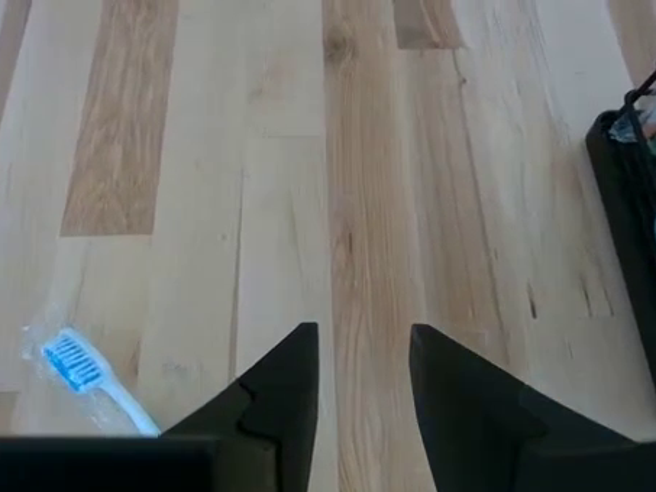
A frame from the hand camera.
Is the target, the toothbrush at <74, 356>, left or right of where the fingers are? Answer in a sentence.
Compared with the jaws, the toothbrush at <74, 356> is off to the left.

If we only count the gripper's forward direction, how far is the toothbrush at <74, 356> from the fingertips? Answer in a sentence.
The remaining forward travel before the fingers are even with the toothbrush at <74, 356> is 2.9 inches.

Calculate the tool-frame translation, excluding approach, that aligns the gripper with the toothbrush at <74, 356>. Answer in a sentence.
Move the gripper 4.5 inches to the left and 2.0 inches down.

